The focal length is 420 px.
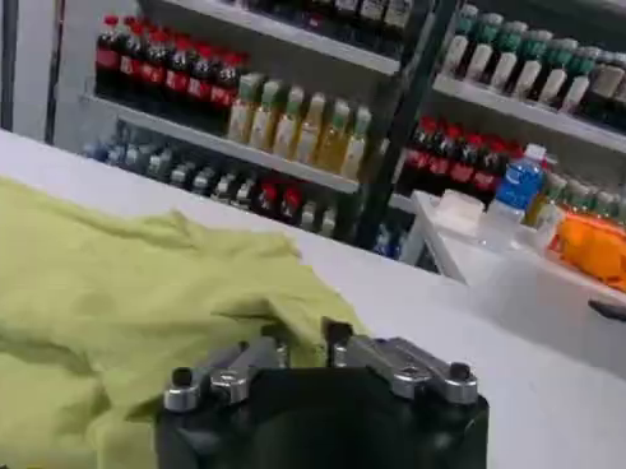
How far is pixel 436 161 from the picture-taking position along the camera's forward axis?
1.279 metres

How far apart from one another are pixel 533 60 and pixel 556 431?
1.158m

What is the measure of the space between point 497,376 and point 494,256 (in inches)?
16.89

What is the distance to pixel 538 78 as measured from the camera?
48.50 inches

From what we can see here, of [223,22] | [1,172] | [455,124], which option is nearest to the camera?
[1,172]

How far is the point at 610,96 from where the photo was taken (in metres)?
1.221

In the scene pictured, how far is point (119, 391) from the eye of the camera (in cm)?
23.0

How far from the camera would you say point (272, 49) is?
4.814 feet

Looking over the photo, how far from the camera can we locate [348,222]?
1.304 metres

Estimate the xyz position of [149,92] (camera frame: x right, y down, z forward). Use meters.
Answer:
(-0.502, -0.435, 1.278)

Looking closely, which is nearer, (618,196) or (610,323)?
(610,323)

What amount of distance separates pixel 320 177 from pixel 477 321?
84.3cm

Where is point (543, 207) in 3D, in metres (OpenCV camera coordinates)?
(0.695, -0.082, 1.296)

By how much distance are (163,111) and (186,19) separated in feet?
1.313

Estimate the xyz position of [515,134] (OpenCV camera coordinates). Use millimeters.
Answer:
(688, -340, 1464)

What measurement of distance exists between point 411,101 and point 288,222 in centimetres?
51.6

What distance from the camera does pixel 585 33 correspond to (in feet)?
4.405

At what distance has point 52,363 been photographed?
24.7 cm

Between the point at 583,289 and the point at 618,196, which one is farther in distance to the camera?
the point at 618,196

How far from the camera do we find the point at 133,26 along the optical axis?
1241 millimetres

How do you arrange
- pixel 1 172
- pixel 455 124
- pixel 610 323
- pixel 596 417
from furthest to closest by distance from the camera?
1. pixel 455 124
2. pixel 610 323
3. pixel 1 172
4. pixel 596 417

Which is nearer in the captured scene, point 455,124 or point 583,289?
point 583,289

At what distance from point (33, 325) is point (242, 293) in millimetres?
153
